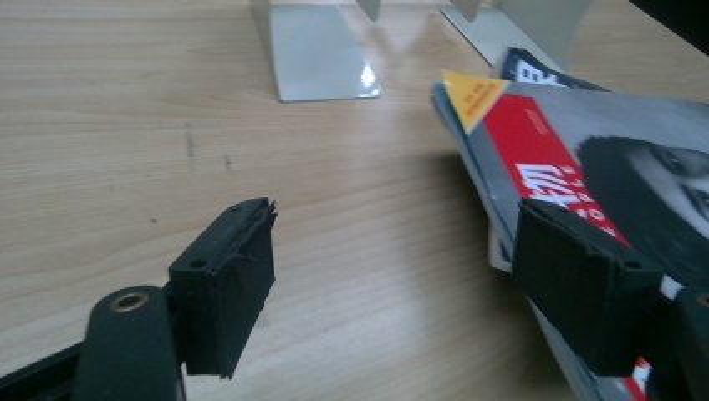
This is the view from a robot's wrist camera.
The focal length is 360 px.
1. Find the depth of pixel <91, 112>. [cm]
About 22.7 cm
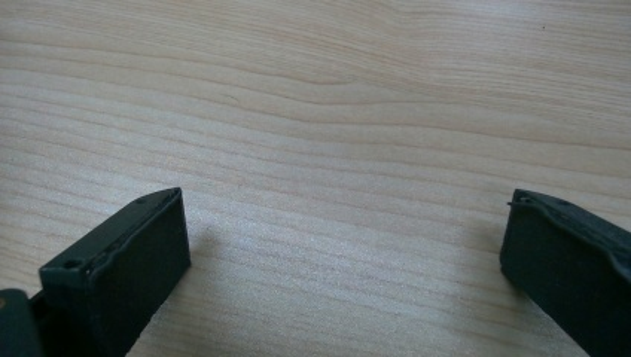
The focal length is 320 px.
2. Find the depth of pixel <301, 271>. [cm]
About 9.5 cm
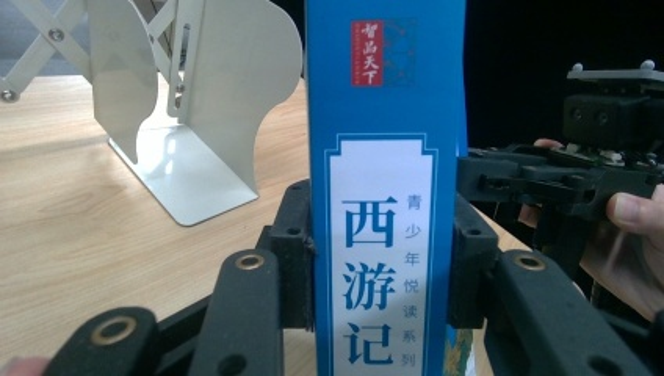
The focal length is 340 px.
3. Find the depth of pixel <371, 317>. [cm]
About 8.0 cm
